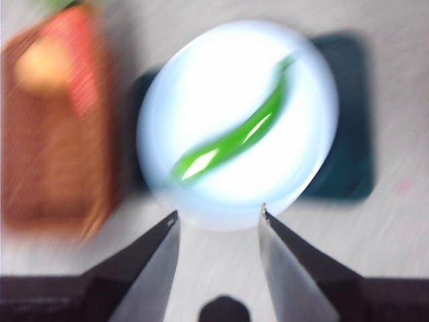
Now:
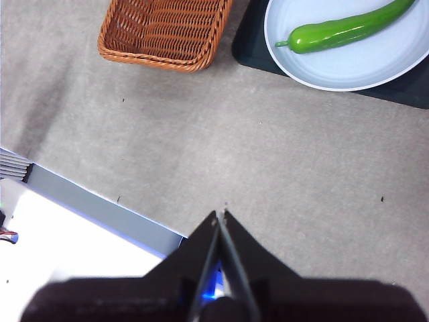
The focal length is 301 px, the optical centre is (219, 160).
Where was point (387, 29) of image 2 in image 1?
[277, 122]
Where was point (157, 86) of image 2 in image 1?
[75, 245]
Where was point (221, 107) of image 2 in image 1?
hidden
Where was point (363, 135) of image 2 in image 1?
hidden
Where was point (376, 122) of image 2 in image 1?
[307, 235]
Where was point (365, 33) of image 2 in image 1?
[252, 139]
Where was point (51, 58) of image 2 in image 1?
out of view
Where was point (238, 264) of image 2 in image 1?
on the gripper
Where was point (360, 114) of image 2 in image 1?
hidden
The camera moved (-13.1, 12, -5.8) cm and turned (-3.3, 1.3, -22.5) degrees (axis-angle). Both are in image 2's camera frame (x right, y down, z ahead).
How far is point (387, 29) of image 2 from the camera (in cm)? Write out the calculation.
Match in image 1: (277, 122)
Lens distortion: small
With the camera's turn undone = (277, 122) rotated by (3.3, -1.3, 22.5) degrees = (284, 129)
Shift in x = 284 - 387 = -103 px
Pixels from centre = 284 - 219 = 65 px
Depth = (focal length * move right - pixels from centre * move ahead) / shift = (301 * (-13.1) - 65 * (-5.8)) / (-103) = (-3943.1 - (-377)) / (-103) = -3566.1 / (-103) = 34.6 cm
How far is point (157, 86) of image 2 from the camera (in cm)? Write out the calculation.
Match in image 1: (75, 245)
Lens distortion: small
With the camera's turn undone = (75, 245) rotated by (3.3, -1.3, 22.5) degrees = (50, 165)
Shift in x = 50 - 157 = -107 px
Pixels from centre = 50 - 219 = -169 px
Depth = (focal length * move right - pixels from centre * move ahead) / shift = (301 * (-13.1) - (-169) * (-5.8)) / (-107) = (-3943.1 - 980.2) / (-107) = -4923.3 / (-107) = 46.0 cm
